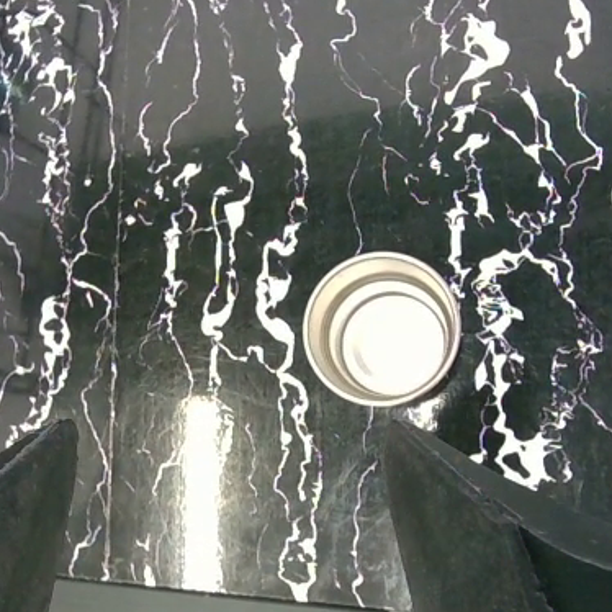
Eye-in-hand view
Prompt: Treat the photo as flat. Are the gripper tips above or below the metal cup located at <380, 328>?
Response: Below.

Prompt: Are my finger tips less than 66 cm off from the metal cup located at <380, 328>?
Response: Yes.

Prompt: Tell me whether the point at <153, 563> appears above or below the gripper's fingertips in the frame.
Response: Below.

